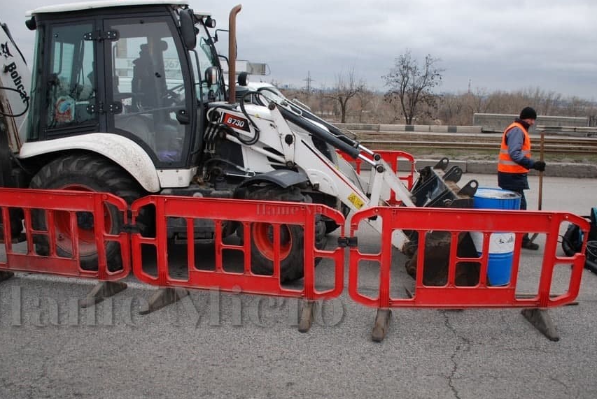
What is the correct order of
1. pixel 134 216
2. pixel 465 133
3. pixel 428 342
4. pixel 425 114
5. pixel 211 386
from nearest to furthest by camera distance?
pixel 211 386 < pixel 428 342 < pixel 134 216 < pixel 465 133 < pixel 425 114

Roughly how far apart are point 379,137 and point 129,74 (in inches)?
587

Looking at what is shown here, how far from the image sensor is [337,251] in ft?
14.6

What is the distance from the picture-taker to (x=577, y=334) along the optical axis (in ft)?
14.2

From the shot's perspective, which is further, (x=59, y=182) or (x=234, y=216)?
(x=59, y=182)

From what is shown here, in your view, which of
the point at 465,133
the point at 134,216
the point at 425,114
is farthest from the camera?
the point at 425,114

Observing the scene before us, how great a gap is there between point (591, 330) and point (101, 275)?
14.9ft

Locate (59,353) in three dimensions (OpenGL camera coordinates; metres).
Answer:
(-1.85, -1.20, -3.96)

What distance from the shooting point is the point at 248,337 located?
167 inches

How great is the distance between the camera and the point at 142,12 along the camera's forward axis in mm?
5344

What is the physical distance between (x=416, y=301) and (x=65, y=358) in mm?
2866

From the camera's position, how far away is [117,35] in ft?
17.8

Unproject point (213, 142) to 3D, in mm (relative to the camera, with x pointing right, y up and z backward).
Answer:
(-969, 650, -5830)

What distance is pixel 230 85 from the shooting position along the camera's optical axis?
19.2ft

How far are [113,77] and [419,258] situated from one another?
3.72 metres

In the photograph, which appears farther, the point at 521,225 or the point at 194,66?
the point at 194,66

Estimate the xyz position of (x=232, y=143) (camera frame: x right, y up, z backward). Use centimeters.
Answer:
(-75, 64, -587)

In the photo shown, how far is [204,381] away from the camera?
3.57m

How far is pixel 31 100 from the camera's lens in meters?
5.86

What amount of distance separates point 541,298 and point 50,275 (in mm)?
4974

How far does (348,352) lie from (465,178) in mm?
9505

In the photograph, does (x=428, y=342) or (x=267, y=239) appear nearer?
(x=428, y=342)

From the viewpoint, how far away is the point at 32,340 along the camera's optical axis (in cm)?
417
